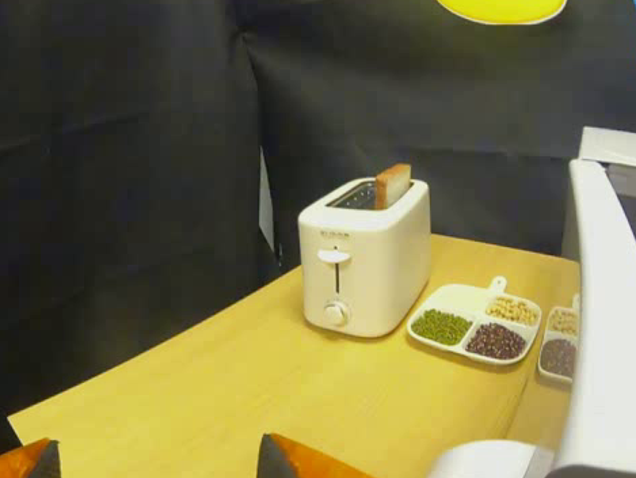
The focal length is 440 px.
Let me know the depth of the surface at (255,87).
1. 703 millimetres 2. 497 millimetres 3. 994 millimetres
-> 3. 994 millimetres
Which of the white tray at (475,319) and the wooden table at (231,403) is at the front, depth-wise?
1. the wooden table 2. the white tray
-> 1. the wooden table
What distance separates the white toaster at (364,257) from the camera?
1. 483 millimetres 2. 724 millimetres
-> 1. 483 millimetres
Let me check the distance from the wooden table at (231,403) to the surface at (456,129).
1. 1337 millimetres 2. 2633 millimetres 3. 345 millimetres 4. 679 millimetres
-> 4. 679 millimetres
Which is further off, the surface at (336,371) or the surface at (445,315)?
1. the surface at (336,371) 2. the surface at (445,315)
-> 2. the surface at (445,315)
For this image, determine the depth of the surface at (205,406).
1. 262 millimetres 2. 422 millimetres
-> 2. 422 millimetres
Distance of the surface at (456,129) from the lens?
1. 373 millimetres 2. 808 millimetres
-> 2. 808 millimetres
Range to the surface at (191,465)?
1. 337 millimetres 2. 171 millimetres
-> 1. 337 millimetres
